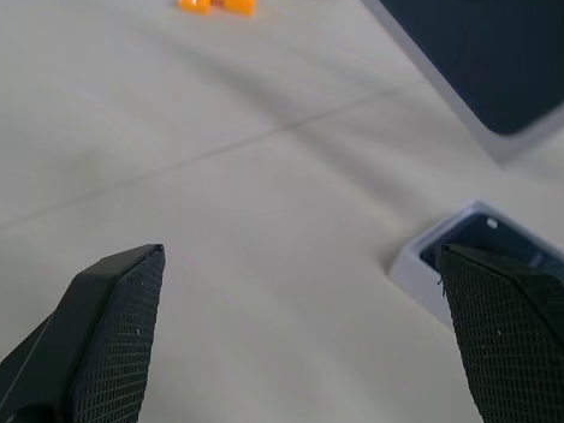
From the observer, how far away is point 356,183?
0.993 ft

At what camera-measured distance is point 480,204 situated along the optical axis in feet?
0.946

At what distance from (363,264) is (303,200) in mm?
54

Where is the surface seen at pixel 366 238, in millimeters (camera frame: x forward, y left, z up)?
(262, -46, -15)

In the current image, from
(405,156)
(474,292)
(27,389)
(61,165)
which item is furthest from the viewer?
(405,156)

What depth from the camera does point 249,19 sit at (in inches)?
19.44

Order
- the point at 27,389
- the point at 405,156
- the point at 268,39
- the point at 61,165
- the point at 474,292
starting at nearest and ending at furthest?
the point at 27,389
the point at 474,292
the point at 61,165
the point at 405,156
the point at 268,39

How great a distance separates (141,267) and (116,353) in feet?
0.063

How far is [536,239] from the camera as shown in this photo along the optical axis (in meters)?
0.269

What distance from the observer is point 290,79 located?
39.8 centimetres

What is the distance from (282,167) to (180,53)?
16.2 cm

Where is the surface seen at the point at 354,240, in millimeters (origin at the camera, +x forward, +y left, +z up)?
(258, -39, -16)

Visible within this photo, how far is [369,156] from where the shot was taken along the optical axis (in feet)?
1.090

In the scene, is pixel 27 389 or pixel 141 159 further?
pixel 141 159

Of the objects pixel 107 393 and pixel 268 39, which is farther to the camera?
pixel 268 39

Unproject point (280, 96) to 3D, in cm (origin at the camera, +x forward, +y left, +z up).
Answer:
(37.0, 0.1, 8.9)

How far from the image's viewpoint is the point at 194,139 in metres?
0.296

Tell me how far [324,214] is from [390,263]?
0.046m

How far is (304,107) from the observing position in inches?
14.39

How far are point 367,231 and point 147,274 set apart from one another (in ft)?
0.630

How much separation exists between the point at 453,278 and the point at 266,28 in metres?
0.440

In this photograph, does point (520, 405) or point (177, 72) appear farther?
point (177, 72)

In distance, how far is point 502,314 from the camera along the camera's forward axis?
79 mm
